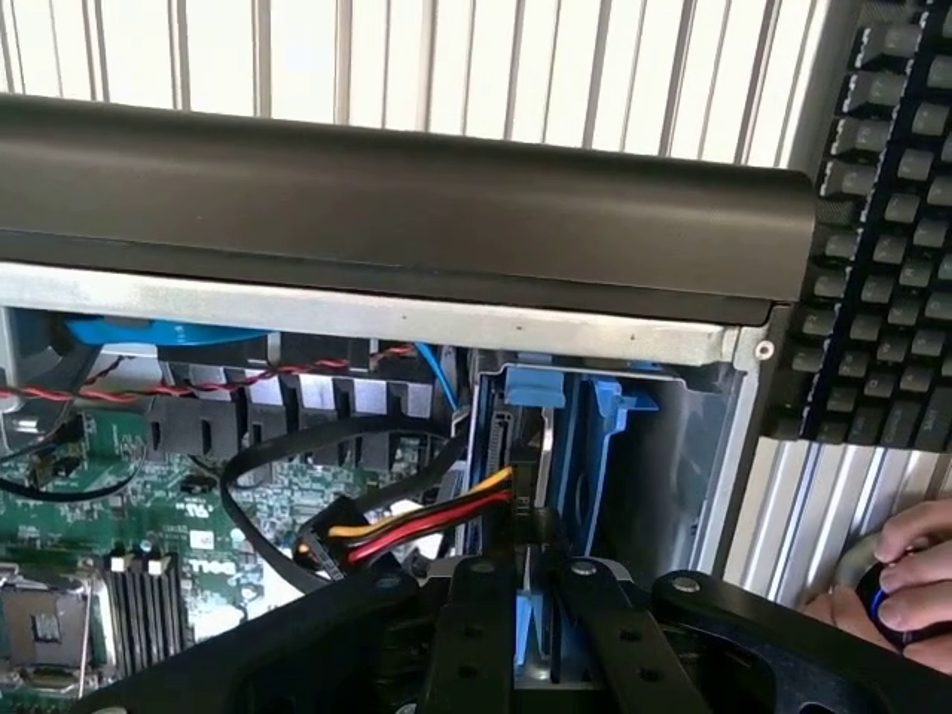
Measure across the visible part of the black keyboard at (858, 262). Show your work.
Physical span ~ 19.8 cm
Endpoints: (858, 34), (858, 444)
Apparent span = 444 - 34 = 410 px
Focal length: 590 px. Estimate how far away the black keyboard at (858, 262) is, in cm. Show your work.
Distance = focal length * physical span / apparent span = 590 * 19.8 / 410 = 28.5 cm
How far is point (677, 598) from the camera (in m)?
0.100
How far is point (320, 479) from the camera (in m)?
0.326
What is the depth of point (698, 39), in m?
0.282
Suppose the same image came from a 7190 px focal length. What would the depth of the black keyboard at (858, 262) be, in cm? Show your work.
Distance = focal length * physical span / apparent span = 7190 * 19.8 / 410 = 347.2 cm
